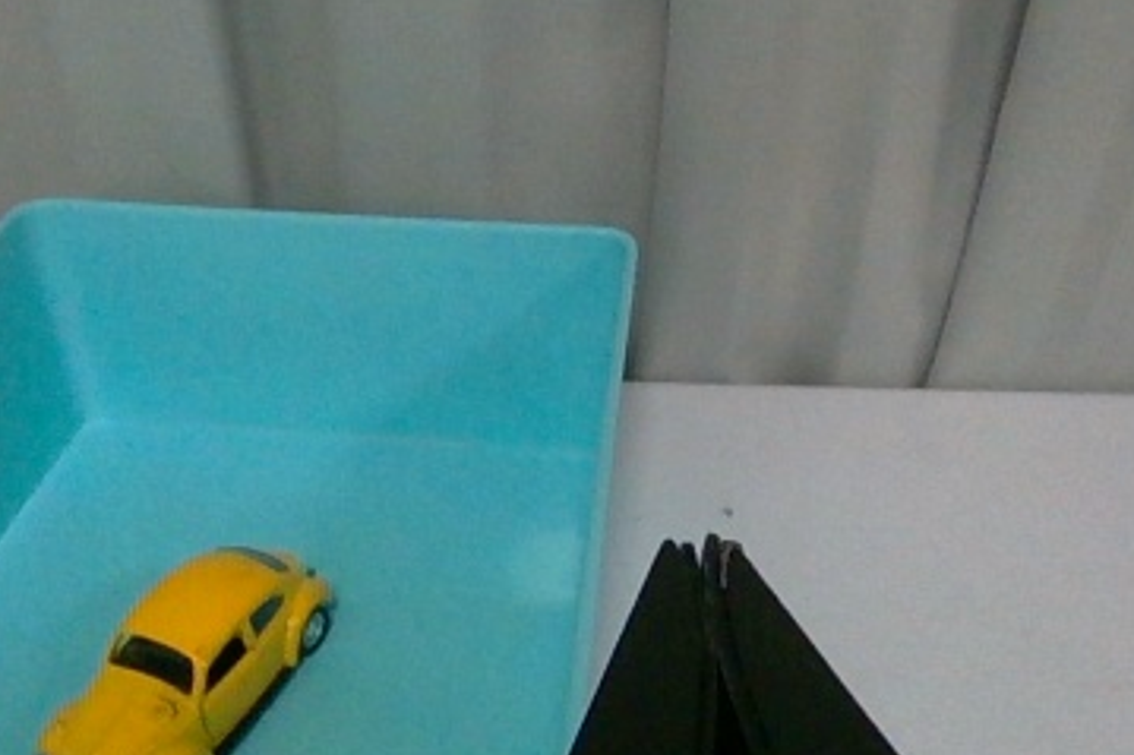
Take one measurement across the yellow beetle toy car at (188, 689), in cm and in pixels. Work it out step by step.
Physical size ≈ 4.6 cm
Edge pixels: (118, 634), (237, 727)
Size in pixels = sqrt((237 - 118)^2 + (727 - 634)^2) = 151 px
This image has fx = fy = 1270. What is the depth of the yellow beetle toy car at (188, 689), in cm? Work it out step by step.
Depth = focal length * physical size / size in pixels = 1270 * 4.6 / 151 = 38.7 cm
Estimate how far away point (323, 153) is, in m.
0.505
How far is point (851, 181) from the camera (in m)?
0.499
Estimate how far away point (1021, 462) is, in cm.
51.7
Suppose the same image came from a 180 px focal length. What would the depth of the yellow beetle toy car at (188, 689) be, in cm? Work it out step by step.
Depth = focal length * physical size / size in pixels = 180 * 4.6 / 151 = 5.5 cm
